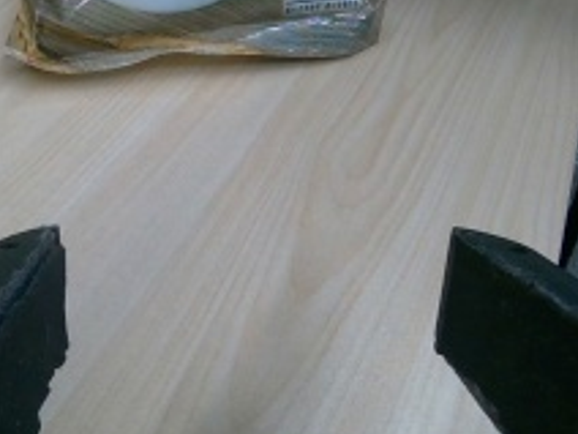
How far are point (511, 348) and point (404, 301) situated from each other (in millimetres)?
90

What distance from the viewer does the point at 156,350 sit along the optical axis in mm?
148

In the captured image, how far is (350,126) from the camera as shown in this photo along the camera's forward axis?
218 mm

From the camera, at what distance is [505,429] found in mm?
89

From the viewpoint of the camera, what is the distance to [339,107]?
0.731ft

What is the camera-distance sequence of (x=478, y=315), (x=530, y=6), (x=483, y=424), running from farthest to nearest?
(x=530, y=6) > (x=483, y=424) > (x=478, y=315)

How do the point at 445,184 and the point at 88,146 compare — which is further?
the point at 445,184

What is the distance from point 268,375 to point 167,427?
0.03 m

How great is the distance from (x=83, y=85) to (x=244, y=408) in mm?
122

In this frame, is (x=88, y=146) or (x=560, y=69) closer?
(x=88, y=146)

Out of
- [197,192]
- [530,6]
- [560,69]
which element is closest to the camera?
[197,192]

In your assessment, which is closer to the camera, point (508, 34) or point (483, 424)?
point (483, 424)

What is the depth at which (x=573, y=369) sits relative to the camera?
0.252 ft

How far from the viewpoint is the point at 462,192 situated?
8.34 inches

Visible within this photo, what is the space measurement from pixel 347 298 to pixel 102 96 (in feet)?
0.35

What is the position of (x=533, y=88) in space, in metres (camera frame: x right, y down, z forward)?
(0.098, -0.052, 0.259)

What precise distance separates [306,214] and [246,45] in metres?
0.07

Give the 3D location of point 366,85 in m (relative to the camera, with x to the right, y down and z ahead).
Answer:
(0.029, -0.050, 0.235)

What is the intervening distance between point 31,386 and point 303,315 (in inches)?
3.83

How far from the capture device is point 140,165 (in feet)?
0.60

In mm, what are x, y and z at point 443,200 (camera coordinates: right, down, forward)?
(50, -5, 207)

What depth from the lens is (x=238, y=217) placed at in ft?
0.59

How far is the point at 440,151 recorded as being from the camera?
222mm
